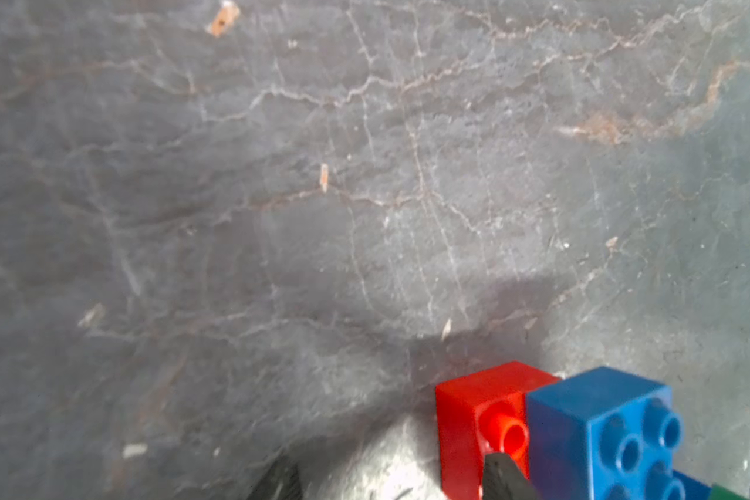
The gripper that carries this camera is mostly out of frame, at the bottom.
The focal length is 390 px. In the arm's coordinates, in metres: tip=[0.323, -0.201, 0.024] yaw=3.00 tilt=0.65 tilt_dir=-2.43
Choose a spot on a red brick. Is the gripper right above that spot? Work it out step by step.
Red brick: at (460, 433)
Spot straight below the gripper: (366, 458)
Gap right in the image ≈ 0.023 m
Gap up in the image ≈ 0.006 m
Image right, in the arm's axes = (cos(yaw), sin(yaw)) = (cos(3.00), sin(3.00)) = (-0.990, 0.141)
Image up, in the arm's axes = (-sin(yaw), cos(yaw)) = (-0.141, -0.990)
Move = gap right * image right + gap up * image up = 0.023 * (-0.990, 0.141) + 0.006 * (-0.141, -0.990) = (-0.024, -0.003) m
Target = tip + move = (0.323, -0.201) + (-0.024, -0.003) = (0.299, -0.204) m
Distance to move = sqrt((-0.024)^2 + (-0.003)^2) = 0.024 m
Lined up (within 0.02 m)? 0.024 >= 0.02, so no
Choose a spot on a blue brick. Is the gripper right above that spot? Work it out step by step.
Blue brick: at (607, 451)
Spot straight below the gripper: (366, 458)
Gap right in the image ≈ 0.044 m
Gap up in the image ≈ 0.008 m
Image right, in the arm's axes = (cos(yaw), sin(yaw)) = (cos(3.00), sin(3.00)) = (-0.990, 0.141)
Image up, in the arm's axes = (-sin(yaw), cos(yaw)) = (-0.141, -0.990)
Move = gap right * image right + gap up * image up = 0.044 * (-0.990, 0.141) + 0.008 * (-0.141, -0.990) = (-0.045, -0.002) m
Target = tip + move = (0.323, -0.201) + (-0.045, -0.002) = (0.278, -0.203) m
Distance to move = sqrt((-0.045)^2 + (-0.002)^2) = 0.045 m
Lined up (within 0.02 m)? 0.045 >= 0.02, so no
